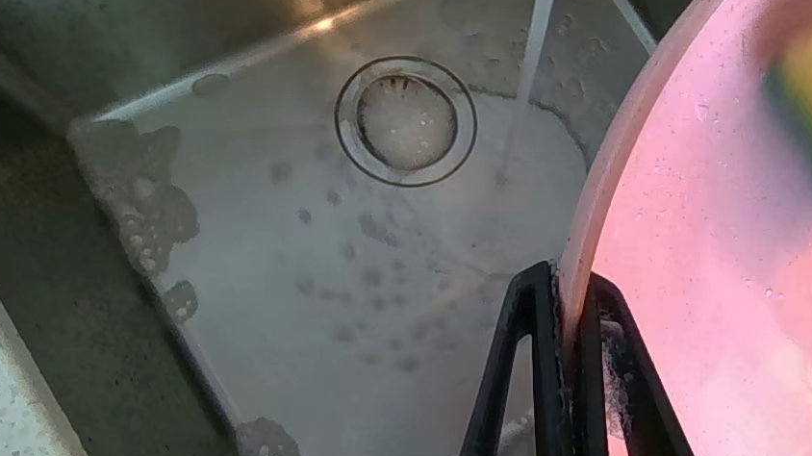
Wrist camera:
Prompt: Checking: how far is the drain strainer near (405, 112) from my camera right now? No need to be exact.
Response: 53 cm

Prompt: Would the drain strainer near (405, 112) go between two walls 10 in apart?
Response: Yes

